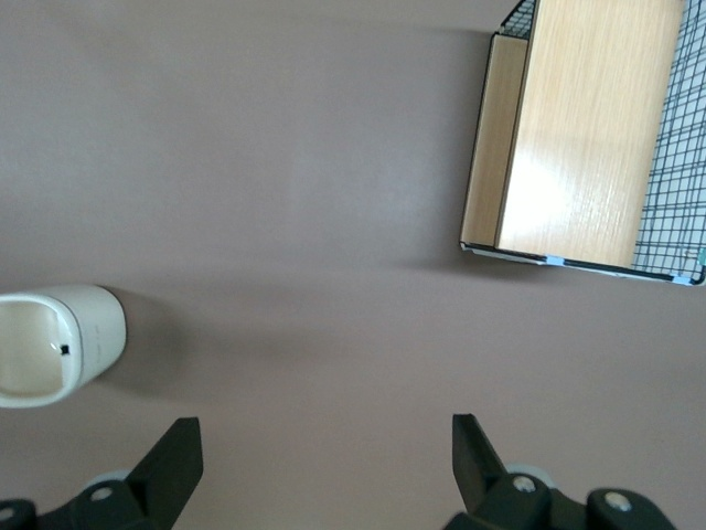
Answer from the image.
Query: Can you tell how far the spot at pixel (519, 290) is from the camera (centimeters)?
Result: About 62.8cm
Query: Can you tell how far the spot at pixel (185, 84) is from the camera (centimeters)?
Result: About 58.0cm
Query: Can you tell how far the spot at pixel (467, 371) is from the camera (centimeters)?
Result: About 63.7cm
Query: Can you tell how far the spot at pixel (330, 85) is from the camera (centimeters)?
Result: About 58.8cm
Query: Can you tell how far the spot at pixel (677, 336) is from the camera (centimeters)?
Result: About 64.5cm
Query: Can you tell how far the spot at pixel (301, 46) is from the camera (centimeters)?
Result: About 58.2cm
